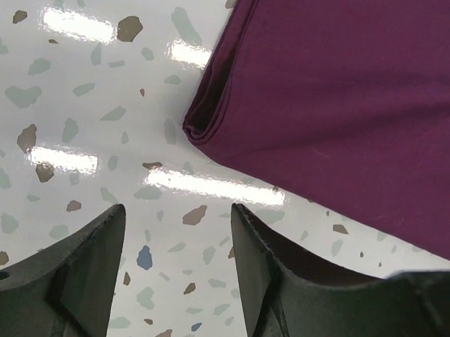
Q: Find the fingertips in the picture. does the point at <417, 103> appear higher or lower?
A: higher
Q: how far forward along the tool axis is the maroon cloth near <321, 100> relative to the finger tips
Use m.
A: 0.112
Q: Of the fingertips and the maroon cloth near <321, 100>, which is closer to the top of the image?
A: the maroon cloth near <321, 100>
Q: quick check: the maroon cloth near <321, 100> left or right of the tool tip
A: right
